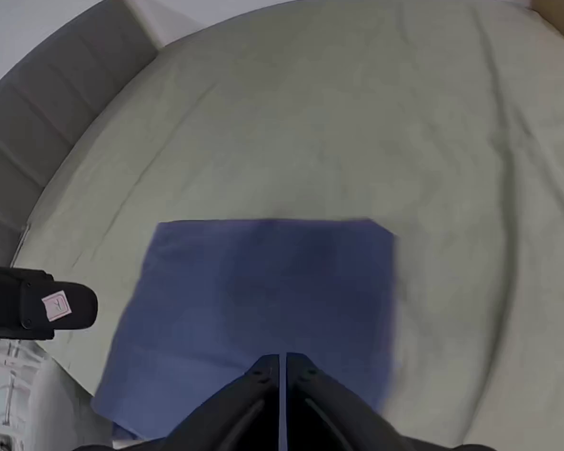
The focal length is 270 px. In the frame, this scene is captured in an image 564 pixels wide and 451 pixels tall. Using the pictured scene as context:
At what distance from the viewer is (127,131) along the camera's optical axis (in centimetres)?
51.3

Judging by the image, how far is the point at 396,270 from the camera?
196 mm

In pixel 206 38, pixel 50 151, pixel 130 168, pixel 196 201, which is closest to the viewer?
pixel 196 201

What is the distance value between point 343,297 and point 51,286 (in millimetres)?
216

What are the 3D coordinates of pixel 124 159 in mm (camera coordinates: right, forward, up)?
(-291, 441, 128)

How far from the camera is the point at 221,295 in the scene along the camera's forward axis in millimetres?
229

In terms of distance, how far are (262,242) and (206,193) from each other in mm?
110

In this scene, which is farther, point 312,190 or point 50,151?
point 50,151

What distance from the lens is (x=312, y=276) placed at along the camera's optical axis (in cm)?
21.3

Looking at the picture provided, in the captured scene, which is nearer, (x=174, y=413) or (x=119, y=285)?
(x=174, y=413)

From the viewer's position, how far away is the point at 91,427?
21.4cm

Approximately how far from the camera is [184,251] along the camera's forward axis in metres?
0.271

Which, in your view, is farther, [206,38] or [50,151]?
[206,38]

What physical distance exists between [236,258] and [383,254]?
13.0cm

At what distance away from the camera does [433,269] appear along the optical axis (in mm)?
187

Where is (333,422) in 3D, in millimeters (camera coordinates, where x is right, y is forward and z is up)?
(14, 58, -52)

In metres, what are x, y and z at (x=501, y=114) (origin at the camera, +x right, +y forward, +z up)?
(0.268, 0.243, 0.142)

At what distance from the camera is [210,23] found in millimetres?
895

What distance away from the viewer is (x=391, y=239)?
21.1 cm

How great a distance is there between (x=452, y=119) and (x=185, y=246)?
1.097ft

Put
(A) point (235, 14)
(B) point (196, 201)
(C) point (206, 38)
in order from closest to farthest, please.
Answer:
(B) point (196, 201) → (C) point (206, 38) → (A) point (235, 14)

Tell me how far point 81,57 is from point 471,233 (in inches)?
43.90

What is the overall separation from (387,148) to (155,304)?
288mm
